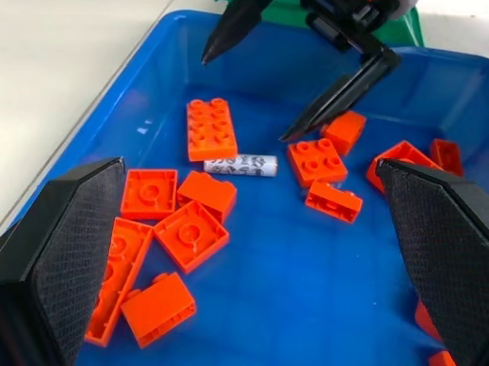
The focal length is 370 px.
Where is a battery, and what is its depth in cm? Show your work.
Position in the image: (246, 164)
Endpoints: (203, 162), (277, 166)
Span in pixels = sqrt((277 - 203)^2 + (166 - 162)^2) = 74 px
Real span: about 4.7 cm
Depth = focal length * real span / span in pixels = 370 * 4.7 / 74 = 23.5 cm
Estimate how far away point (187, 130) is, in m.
0.274
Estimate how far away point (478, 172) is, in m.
0.227
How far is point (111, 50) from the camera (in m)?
0.354
